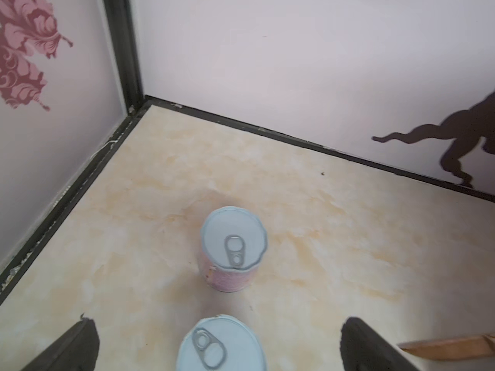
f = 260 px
Query: Give the horizontal offset in the image from the fingertips to the pink-labelled can at (234, 232).
A) 2.2 cm right
B) 2.2 cm left
Result: A
Query: What is the depth gap between the gripper fingertips and the pink-labelled can at (234, 232), along the approach direction only?
A) 31.5 cm
B) 104.5 cm
C) 57.3 cm
D) 17.3 cm
Result: D
